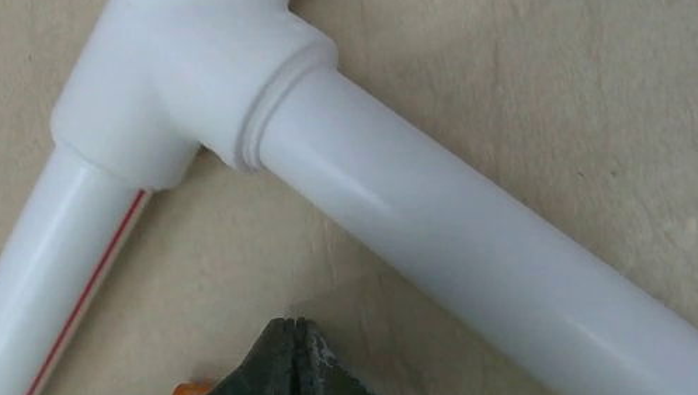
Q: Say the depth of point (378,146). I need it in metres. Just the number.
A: 0.119
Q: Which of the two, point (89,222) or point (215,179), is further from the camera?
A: point (215,179)
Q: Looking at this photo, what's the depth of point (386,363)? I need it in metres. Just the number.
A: 0.145
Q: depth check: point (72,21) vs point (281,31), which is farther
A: point (72,21)
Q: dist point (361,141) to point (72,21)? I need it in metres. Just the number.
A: 0.103
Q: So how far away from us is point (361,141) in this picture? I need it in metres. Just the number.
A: 0.120
